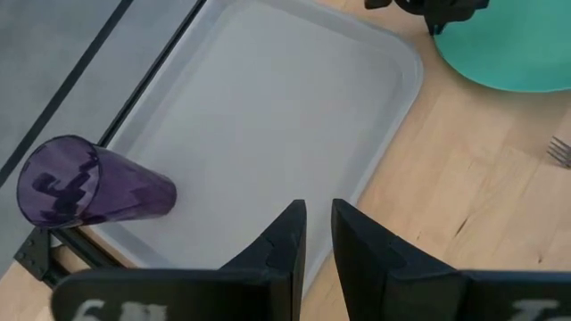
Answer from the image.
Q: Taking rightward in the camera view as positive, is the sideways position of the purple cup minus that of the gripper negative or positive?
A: negative
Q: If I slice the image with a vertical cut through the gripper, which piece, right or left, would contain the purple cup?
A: left
